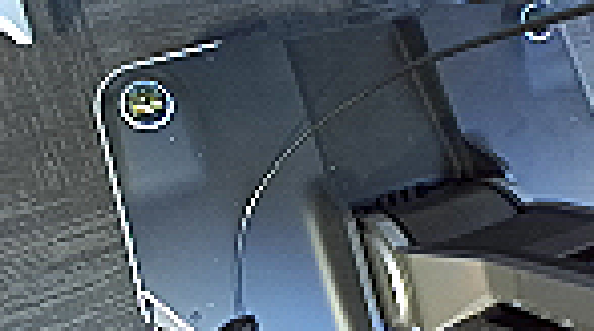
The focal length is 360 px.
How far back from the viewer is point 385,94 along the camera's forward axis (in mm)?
504

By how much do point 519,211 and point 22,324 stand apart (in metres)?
0.753

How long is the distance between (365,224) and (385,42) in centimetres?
29.4

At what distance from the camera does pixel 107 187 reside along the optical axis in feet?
2.097

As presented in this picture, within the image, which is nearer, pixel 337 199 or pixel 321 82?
pixel 337 199

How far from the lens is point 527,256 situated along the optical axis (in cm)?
22.8

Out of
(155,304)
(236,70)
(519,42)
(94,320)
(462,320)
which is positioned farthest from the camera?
(94,320)

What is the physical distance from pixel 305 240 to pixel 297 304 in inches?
2.77

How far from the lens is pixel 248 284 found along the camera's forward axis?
0.385 meters

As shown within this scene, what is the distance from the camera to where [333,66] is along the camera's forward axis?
0.506 metres

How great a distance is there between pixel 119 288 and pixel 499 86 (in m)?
0.689

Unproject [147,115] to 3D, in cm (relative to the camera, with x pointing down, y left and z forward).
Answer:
(-5.5, 16.2, 39.6)

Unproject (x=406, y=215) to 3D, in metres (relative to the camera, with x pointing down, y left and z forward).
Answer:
(0.051, -0.109, 0.359)

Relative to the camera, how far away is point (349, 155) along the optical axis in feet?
1.531

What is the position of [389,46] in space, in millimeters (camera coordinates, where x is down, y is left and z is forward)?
(-172, -135, 532)

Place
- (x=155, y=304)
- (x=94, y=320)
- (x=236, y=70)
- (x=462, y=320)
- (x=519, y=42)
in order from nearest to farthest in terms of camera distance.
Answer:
(x=462, y=320) < (x=155, y=304) < (x=236, y=70) < (x=519, y=42) < (x=94, y=320)

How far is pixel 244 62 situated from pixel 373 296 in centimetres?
30.5

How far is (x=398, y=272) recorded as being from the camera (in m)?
0.326

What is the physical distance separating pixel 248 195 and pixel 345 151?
0.467 feet

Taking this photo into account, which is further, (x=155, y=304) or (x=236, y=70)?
(x=236, y=70)

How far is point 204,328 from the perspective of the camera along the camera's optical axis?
1.213ft

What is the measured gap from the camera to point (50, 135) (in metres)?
0.626

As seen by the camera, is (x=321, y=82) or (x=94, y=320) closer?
(x=321, y=82)
